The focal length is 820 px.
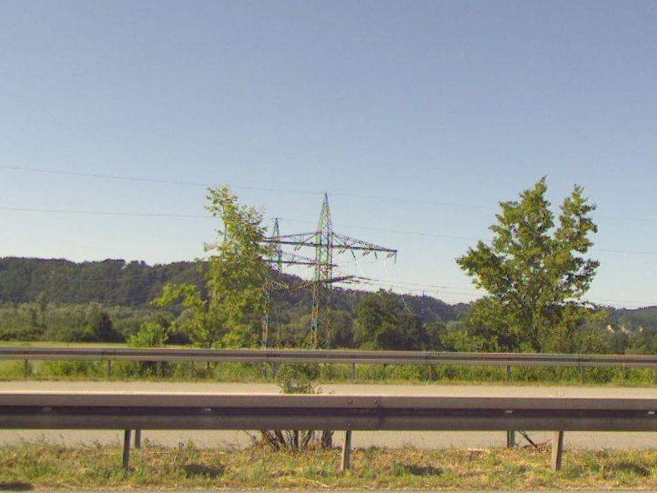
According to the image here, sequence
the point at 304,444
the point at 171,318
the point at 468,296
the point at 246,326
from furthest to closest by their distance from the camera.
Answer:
the point at 468,296 > the point at 246,326 > the point at 171,318 > the point at 304,444

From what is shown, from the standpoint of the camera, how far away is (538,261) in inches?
1178

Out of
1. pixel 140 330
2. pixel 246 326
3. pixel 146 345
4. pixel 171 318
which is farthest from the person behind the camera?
pixel 246 326

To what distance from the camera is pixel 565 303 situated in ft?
85.3

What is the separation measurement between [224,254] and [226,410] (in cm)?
1785

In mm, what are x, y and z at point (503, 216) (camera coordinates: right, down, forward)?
(5902, -932, 28033)

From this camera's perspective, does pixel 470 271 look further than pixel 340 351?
Yes

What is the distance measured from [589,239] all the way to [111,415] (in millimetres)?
23123

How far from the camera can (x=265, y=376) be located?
19618mm

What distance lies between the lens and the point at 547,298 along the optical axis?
91.4ft

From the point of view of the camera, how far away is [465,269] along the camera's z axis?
28158 millimetres

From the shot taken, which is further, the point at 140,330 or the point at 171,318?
the point at 171,318

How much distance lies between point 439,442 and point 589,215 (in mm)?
20736

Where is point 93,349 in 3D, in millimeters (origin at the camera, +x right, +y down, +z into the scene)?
(-5664, 2388, 19555)

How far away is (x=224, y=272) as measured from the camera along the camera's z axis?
24.3 metres

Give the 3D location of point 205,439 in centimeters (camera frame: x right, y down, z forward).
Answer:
(-148, 222, 964)

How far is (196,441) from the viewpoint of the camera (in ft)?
30.5

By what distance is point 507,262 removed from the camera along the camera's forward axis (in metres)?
27.7

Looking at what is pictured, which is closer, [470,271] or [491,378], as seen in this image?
[491,378]

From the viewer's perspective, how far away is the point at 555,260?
25.9m

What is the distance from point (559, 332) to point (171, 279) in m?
11.8

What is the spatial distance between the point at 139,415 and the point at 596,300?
79.7ft

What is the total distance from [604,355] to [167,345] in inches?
441
